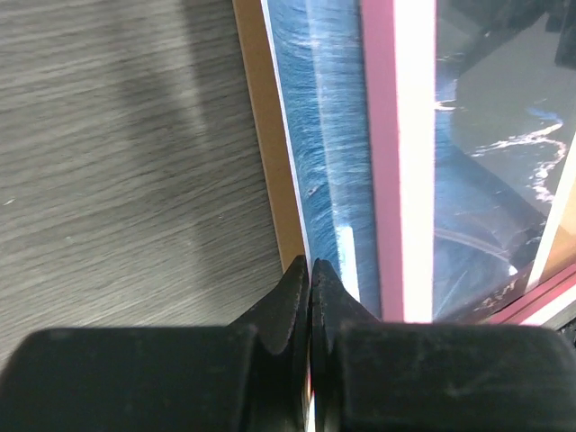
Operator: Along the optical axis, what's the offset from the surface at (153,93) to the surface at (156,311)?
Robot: 1.3 in
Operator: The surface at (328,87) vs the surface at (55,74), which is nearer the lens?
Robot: the surface at (55,74)
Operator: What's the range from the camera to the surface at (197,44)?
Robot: 5.7 in
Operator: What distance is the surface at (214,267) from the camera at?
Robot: 7.2 in
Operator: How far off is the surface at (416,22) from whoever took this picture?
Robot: 6.2 in
